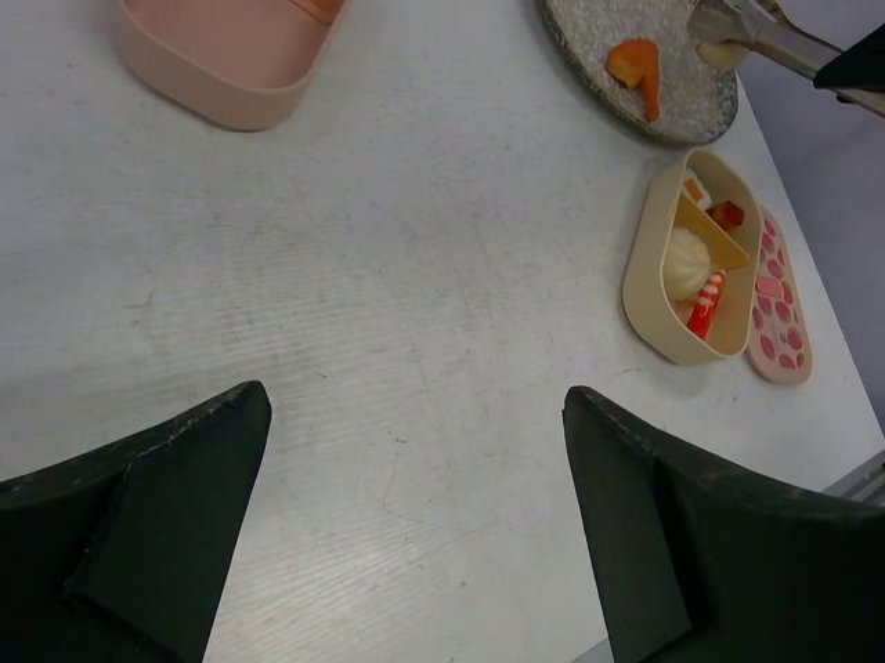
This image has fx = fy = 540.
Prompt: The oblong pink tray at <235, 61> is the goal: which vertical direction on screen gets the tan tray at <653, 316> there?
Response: up

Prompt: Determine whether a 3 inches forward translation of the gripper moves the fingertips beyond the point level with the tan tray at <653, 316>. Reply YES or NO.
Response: NO

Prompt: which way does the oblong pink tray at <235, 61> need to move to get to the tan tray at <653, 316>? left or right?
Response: right

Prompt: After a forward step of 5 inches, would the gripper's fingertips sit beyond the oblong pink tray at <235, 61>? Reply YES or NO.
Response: NO

